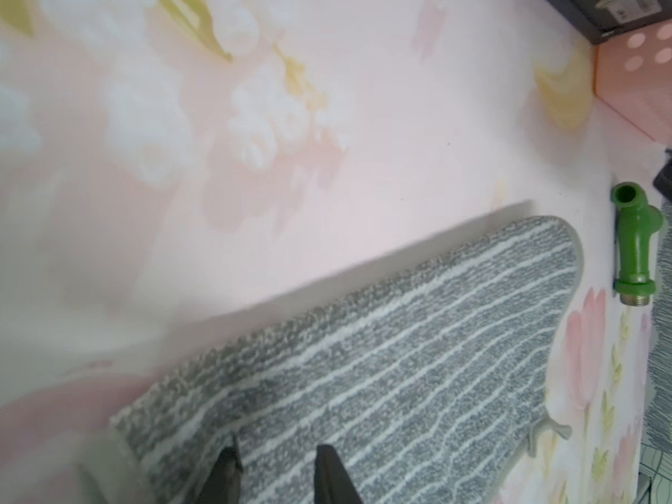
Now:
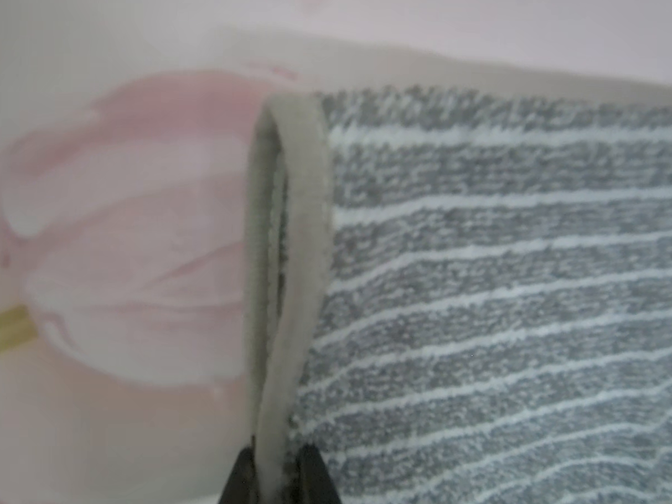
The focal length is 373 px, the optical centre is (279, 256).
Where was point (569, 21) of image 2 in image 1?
[310, 254]
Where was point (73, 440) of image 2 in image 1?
out of view
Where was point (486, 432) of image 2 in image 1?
out of view
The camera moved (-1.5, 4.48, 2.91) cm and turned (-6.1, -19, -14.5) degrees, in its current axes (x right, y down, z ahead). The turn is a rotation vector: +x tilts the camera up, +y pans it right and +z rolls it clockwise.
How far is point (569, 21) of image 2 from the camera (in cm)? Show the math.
Match in image 1: (310, 254)
Lens distortion: small, but non-square pixels can throw off triangulation
Depth by eye ≈ 8.6 cm
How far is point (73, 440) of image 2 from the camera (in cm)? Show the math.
Match in image 1: out of view, so can't triangulate
Depth by eye ≈ 8.2 cm
